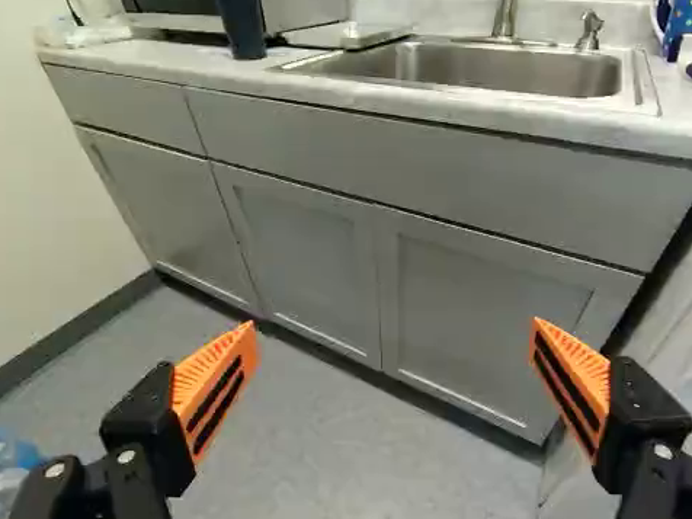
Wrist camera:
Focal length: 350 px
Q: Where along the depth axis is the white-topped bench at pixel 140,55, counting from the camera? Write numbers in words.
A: eighty-five centimetres
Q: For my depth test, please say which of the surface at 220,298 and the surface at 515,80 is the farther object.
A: the surface at 220,298
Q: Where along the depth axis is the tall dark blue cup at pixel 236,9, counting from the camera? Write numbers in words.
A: sixty-nine centimetres
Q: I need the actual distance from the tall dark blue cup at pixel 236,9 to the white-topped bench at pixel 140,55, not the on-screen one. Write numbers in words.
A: thirty centimetres
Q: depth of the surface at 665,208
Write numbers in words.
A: thirty-eight centimetres
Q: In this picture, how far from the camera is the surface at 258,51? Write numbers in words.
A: seventy-five centimetres
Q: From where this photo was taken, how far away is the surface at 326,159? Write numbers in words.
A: sixty-five centimetres
